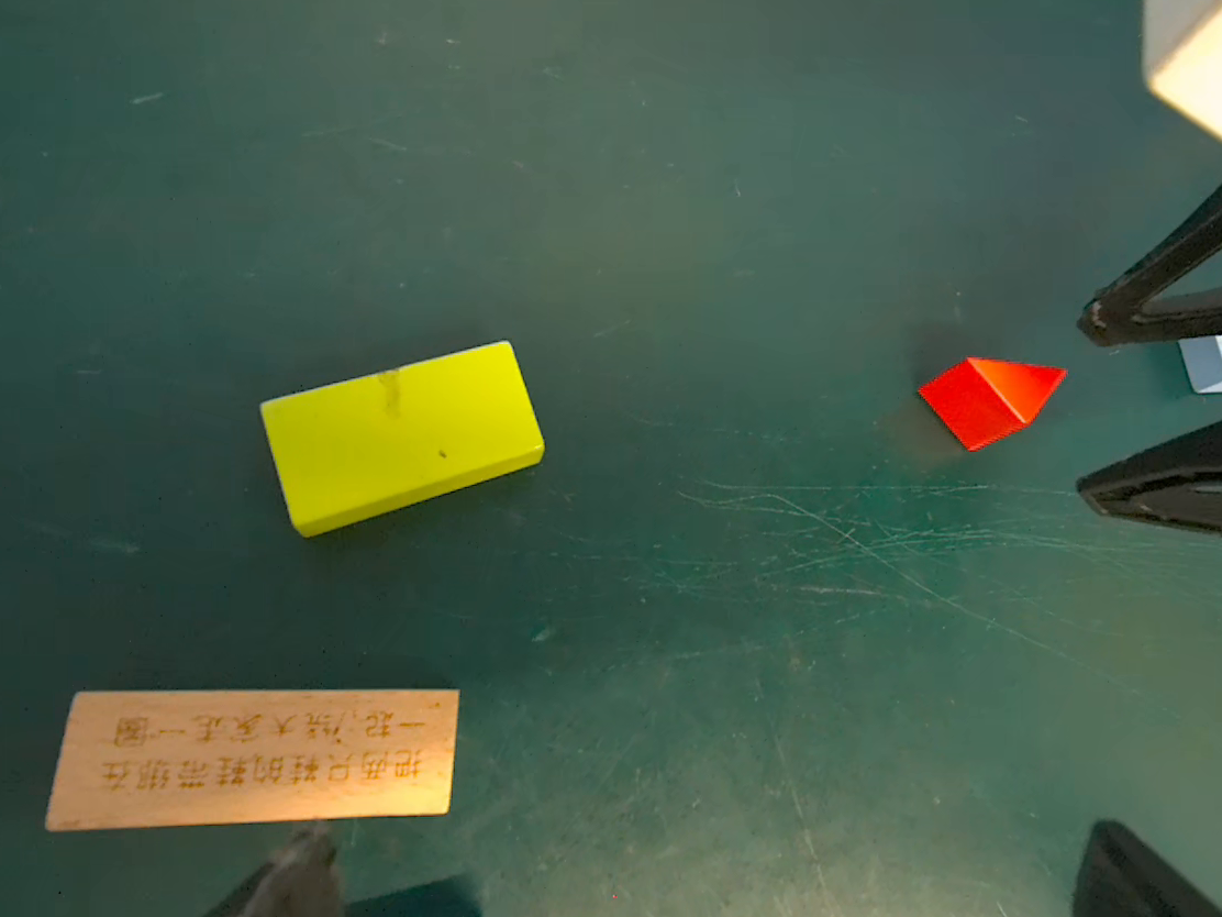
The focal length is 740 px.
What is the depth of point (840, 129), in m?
0.257
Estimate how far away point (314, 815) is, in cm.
16.0
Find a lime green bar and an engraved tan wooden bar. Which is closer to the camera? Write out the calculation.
Lime green bar: pixel (407, 438), depth ≈ 18.2 cm
Engraved tan wooden bar: pixel (258, 757), depth ≈ 15.9 cm
Comparison: 15.9 < 18.2
Closer: engraved tan wooden bar
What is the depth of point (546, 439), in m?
0.199
